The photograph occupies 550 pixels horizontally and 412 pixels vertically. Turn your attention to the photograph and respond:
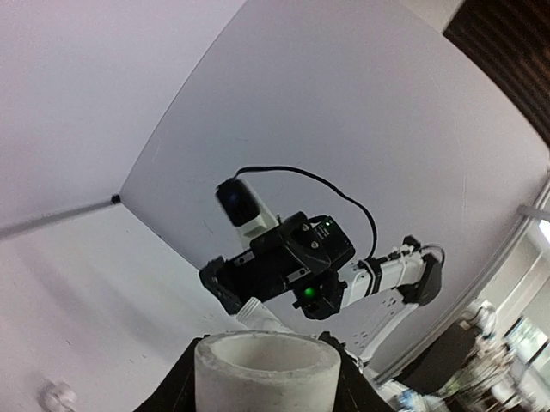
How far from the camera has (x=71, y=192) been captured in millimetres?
628

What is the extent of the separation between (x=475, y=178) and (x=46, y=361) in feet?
3.40

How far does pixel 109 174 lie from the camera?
74.4 centimetres

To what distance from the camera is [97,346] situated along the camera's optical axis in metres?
0.40

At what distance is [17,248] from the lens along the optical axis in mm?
422

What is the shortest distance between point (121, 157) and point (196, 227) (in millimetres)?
298

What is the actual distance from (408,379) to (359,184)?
1124mm

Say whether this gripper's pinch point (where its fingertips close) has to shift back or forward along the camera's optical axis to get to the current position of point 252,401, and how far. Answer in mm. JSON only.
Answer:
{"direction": "back", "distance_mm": 36}

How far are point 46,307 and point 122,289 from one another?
0.19m

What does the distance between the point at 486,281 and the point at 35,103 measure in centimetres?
118.5

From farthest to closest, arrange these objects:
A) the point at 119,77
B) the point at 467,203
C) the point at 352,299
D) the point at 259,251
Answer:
the point at 467,203 → the point at 119,77 → the point at 352,299 → the point at 259,251

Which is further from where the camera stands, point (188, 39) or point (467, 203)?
point (467, 203)

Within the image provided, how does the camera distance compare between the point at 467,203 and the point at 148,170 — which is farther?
the point at 148,170

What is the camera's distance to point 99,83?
0.49 meters

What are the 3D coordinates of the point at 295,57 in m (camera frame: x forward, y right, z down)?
(0.715, 0.073, -0.381)

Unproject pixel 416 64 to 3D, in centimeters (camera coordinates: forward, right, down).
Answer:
(66.0, 40.0, -36.6)

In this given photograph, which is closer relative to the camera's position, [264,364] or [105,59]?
[264,364]

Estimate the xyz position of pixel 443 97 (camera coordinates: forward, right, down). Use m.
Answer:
(0.661, 0.474, -0.280)

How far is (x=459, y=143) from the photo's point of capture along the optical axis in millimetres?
673

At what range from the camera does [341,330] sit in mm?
807

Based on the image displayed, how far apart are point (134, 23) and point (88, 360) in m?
0.61

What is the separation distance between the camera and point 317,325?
2.675 ft

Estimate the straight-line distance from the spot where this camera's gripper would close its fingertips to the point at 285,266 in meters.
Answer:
0.23

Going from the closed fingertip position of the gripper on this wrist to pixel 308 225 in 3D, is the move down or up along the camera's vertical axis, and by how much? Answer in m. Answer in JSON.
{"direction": "up", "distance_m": 0.026}

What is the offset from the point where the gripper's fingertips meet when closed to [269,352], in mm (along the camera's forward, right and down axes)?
(-16, 0, -7)

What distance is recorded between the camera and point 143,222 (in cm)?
86.5

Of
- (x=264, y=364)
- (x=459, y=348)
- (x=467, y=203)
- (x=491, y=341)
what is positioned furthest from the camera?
(x=491, y=341)
